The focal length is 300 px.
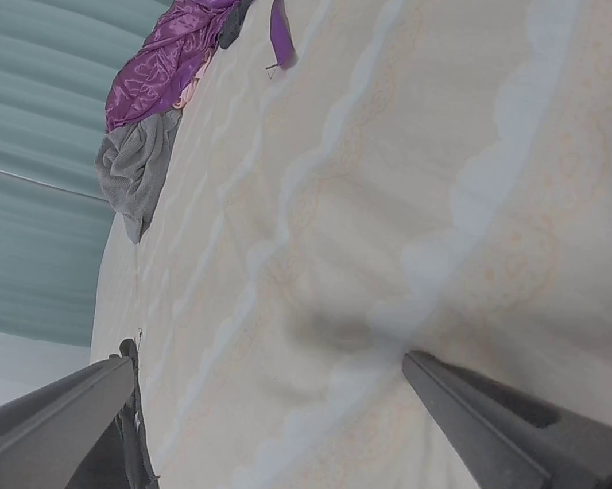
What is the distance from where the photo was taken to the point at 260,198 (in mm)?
174

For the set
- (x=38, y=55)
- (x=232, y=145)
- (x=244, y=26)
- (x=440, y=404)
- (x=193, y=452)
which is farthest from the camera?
(x=38, y=55)

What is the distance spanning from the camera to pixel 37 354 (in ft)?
6.115

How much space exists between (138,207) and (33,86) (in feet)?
4.852

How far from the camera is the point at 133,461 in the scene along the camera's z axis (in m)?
0.246

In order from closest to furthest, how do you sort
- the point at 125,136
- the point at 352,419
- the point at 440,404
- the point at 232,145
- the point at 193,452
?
the point at 440,404, the point at 352,419, the point at 193,452, the point at 232,145, the point at 125,136

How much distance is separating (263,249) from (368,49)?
0.116 meters

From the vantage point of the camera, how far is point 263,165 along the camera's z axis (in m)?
0.178

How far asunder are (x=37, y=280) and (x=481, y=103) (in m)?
2.593

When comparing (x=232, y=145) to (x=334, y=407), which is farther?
(x=232, y=145)

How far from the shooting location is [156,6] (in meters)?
1.094

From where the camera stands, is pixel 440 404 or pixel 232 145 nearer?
pixel 440 404

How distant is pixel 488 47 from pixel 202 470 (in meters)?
0.261

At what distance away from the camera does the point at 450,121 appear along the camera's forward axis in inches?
3.63

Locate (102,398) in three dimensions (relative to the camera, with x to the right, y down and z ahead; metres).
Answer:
(-0.057, 0.047, 0.070)

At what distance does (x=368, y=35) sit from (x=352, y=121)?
0.157 feet

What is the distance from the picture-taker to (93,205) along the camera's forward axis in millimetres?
1555

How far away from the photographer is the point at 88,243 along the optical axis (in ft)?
5.547

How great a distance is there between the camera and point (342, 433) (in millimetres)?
99

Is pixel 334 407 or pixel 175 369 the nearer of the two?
pixel 334 407

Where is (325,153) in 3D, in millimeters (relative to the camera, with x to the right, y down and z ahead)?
(10, -43, 137)

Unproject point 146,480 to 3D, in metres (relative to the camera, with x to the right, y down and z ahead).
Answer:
(-0.145, 0.235, 0.223)

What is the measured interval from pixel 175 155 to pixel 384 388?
1.358ft
